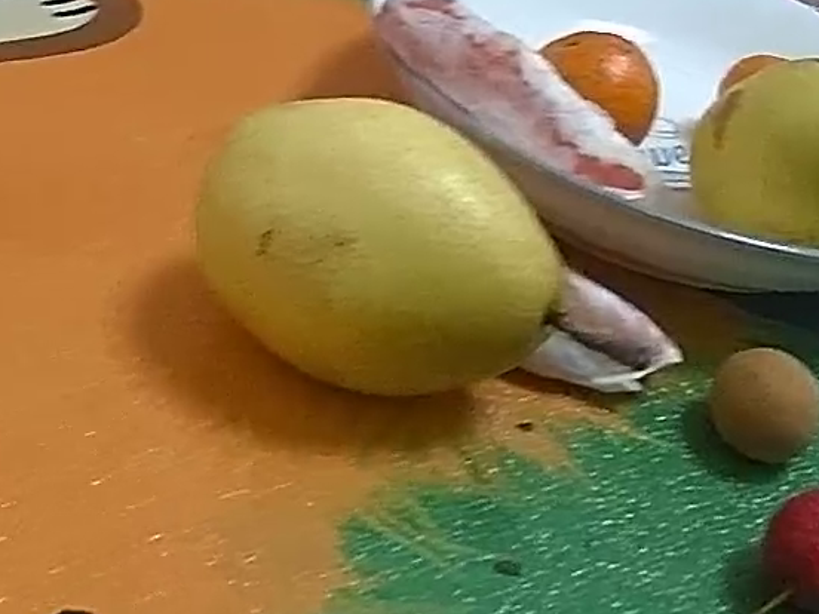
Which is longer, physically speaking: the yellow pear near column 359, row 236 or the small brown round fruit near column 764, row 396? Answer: yellow pear
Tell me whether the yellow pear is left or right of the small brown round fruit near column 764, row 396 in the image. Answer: left
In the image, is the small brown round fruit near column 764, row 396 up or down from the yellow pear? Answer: down
